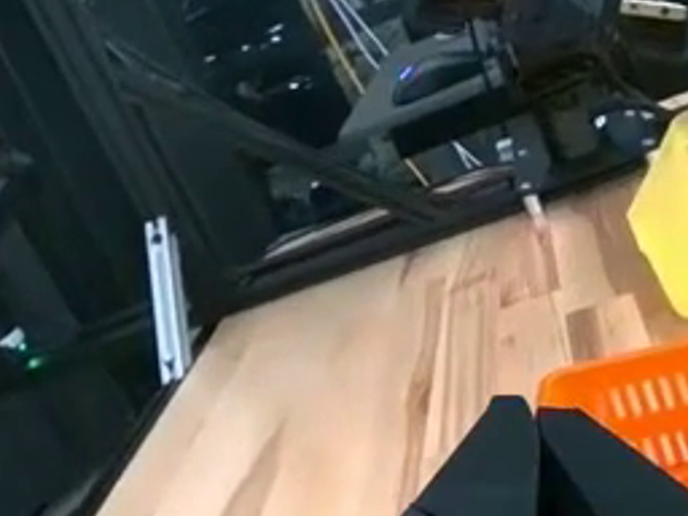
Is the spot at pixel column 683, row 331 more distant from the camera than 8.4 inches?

yes

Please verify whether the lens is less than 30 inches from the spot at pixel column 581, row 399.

yes

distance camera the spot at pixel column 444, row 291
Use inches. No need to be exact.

Somewhere near 26 inches.

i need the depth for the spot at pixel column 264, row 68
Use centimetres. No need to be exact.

Depth: 385 centimetres.

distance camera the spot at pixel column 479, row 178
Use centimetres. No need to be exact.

Somewhere near 82 centimetres.

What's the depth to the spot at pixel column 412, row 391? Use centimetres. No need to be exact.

The depth is 53 centimetres.

